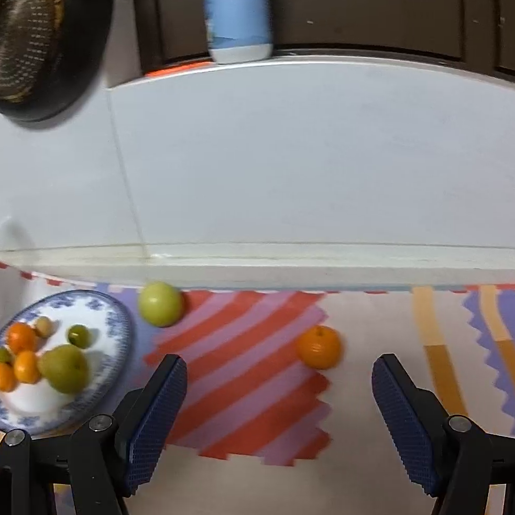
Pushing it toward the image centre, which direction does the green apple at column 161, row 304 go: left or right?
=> right
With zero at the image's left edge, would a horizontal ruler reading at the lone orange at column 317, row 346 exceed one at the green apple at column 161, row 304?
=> yes
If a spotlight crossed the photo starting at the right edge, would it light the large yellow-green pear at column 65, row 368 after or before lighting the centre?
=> after
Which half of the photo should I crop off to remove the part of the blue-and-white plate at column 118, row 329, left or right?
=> left
